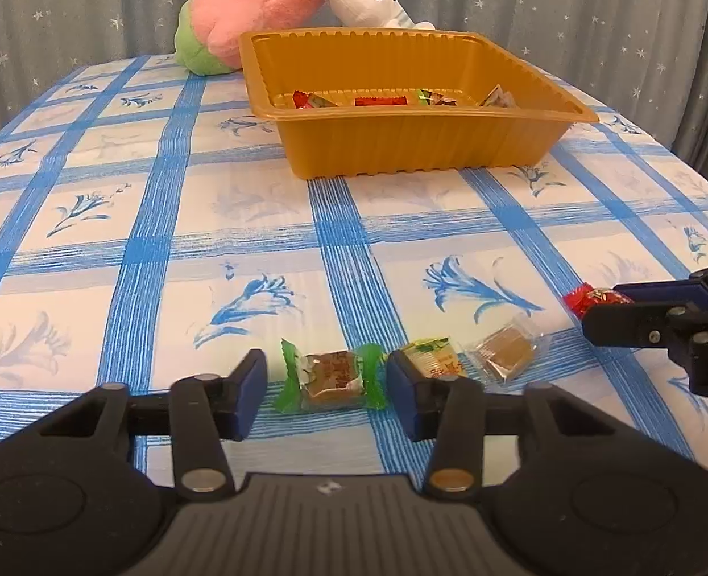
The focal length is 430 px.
Estimate the distance from the camera to point (621, 431). Answer: about 2.7 inches
Where along the depth axis is point (139, 237), counting from the camera? Answer: about 9.0 inches
Checking: how far is point (678, 329) from my camera right now? Answer: about 4.7 inches
I need the actual distance from point (139, 237) to point (542, 284), not the on-screen one. Answer: about 9.4 inches
Can you tell how far point (506, 318) is from the camera? Answer: about 8.1 inches
depth from camera for point (302, 31) Answer: about 14.0 inches
What's the range from the camera to point (542, 284)? Answer: about 8.9 inches
Does point (114, 135) sit beyond the 30 inches mark from the camera? Answer: no
